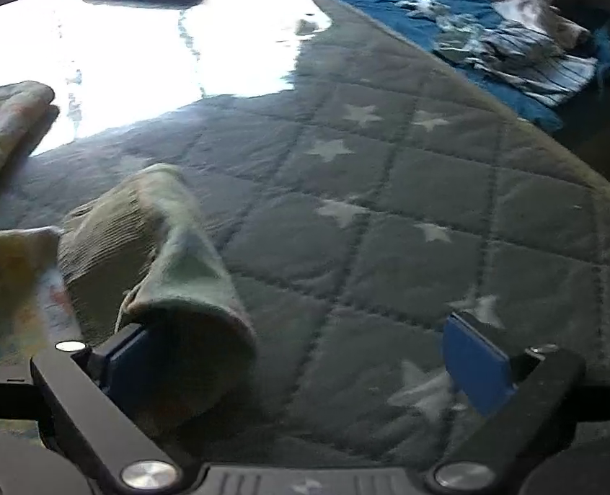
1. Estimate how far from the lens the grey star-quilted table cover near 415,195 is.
239 mm
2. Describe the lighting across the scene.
Dim, with an overexposed bright patch at the top left
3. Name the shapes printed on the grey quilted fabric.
Pale stars
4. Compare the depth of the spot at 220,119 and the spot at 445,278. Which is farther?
the spot at 220,119
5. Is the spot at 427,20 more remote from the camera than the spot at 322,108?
yes
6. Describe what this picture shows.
A gripper with blue pads is positioned over a grey quilted surface with pale stars, with a crumpled cloth by its left finger and more fabric around the edges.
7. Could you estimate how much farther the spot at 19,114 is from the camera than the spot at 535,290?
90 mm
